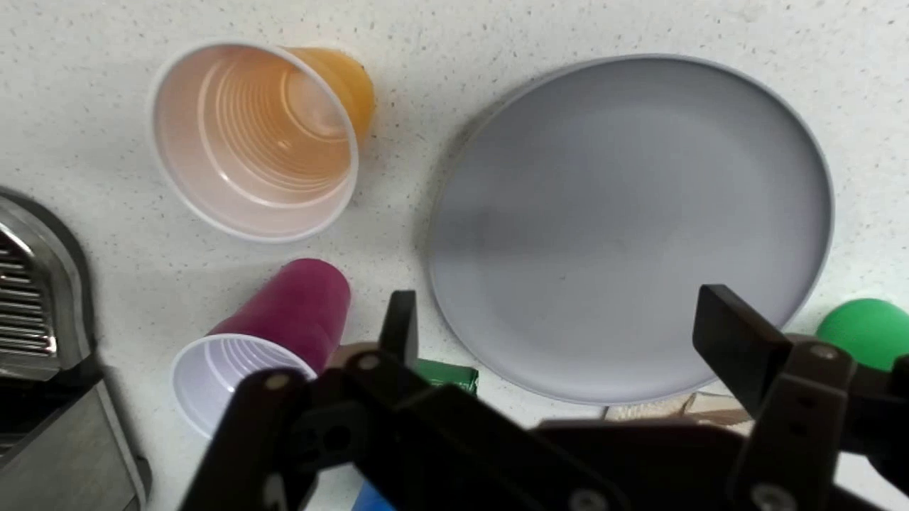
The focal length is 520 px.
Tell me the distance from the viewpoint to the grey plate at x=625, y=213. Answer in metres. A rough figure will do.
0.35 metres
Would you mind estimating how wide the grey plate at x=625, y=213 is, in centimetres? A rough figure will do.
27 centimetres
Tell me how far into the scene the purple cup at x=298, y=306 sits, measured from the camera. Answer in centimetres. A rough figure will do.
32 centimetres
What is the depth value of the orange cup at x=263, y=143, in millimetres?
283 millimetres
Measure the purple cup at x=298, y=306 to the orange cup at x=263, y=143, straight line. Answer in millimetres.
98 millimetres
